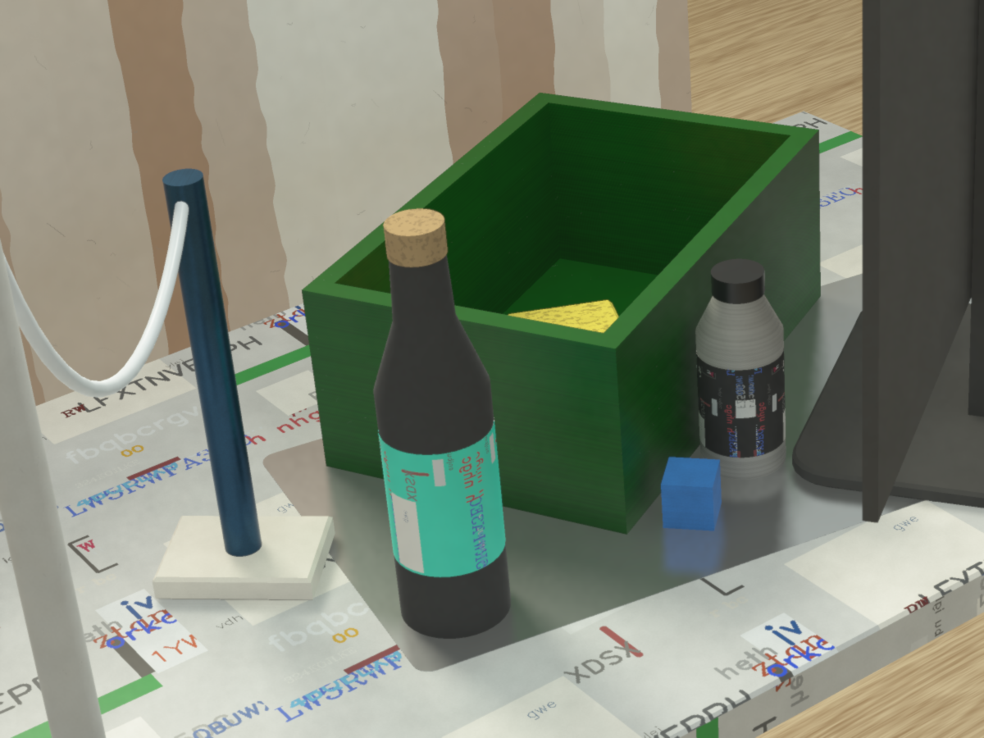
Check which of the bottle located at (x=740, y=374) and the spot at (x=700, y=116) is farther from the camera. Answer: the spot at (x=700, y=116)
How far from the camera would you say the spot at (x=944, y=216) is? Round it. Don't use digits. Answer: one hundred eighteen centimetres
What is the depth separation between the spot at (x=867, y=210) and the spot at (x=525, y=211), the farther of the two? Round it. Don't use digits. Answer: forty-seven centimetres
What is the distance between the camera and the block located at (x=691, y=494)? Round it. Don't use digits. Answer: one hundred twenty-five centimetres
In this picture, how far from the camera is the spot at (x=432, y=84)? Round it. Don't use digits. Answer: one hundred seventy-three centimetres
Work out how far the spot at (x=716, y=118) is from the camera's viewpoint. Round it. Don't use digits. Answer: one hundred forty-five centimetres
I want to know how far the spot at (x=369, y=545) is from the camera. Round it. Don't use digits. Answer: one hundred twenty-seven centimetres
